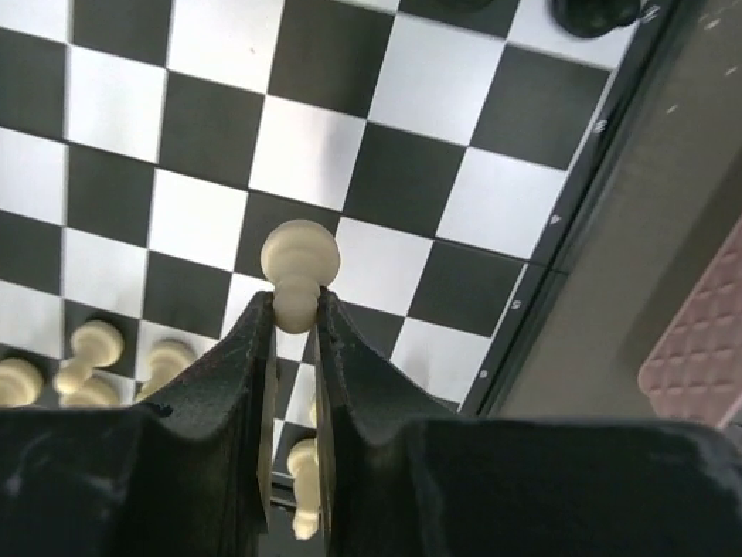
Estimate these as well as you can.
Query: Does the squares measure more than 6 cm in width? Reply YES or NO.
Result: NO
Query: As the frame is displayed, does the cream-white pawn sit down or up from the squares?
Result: down
